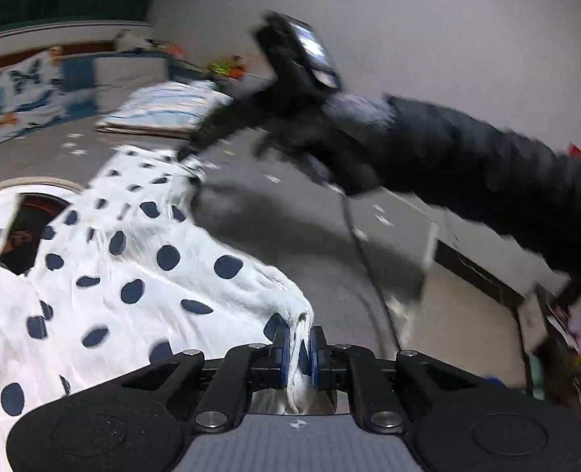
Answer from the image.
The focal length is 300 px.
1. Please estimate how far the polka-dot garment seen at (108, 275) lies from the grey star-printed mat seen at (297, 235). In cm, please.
19.6 cm
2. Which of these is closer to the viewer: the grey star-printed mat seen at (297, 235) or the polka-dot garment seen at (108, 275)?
the polka-dot garment
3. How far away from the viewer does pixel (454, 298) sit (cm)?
147.9 cm
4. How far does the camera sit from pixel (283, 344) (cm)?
11.5 cm
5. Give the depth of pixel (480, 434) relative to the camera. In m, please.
0.044 m
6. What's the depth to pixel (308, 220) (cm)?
35.7 cm
